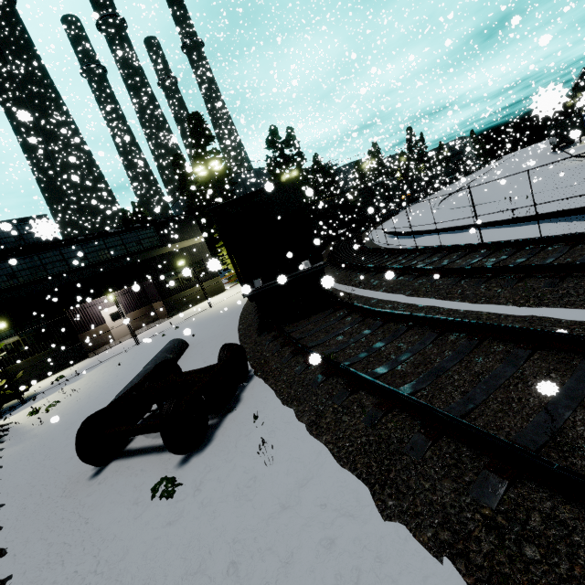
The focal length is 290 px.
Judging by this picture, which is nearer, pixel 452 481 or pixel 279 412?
pixel 452 481

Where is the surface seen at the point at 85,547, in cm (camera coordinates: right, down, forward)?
(-270, 332, 381)

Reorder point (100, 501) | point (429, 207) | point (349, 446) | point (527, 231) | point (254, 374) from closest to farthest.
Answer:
1. point (349, 446)
2. point (100, 501)
3. point (254, 374)
4. point (527, 231)
5. point (429, 207)

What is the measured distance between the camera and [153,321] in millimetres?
24688

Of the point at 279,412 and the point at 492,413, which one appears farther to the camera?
the point at 279,412

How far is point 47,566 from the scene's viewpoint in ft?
12.0

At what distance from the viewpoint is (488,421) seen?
3279 millimetres

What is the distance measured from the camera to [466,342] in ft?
15.7

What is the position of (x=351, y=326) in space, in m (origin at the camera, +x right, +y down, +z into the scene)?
(1.50, 0.87, 7.42)

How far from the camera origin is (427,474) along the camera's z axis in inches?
117

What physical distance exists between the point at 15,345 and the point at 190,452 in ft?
62.0

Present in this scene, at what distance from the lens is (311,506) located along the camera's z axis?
10.5 feet

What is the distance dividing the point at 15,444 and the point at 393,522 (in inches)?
424

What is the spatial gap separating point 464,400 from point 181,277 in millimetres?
24525

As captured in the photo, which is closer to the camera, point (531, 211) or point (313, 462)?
point (313, 462)

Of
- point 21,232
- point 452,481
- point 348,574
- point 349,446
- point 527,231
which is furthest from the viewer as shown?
point 21,232

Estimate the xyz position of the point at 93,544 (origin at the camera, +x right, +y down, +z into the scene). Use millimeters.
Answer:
(-2597, 3289, 3820)

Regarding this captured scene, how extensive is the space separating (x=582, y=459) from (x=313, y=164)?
5643 centimetres

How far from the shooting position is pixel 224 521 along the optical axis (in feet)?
11.3

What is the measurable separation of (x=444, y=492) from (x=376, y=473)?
73 cm

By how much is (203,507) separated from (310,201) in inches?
1706

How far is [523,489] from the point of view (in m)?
2.50

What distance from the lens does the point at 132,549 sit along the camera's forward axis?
3.54 m
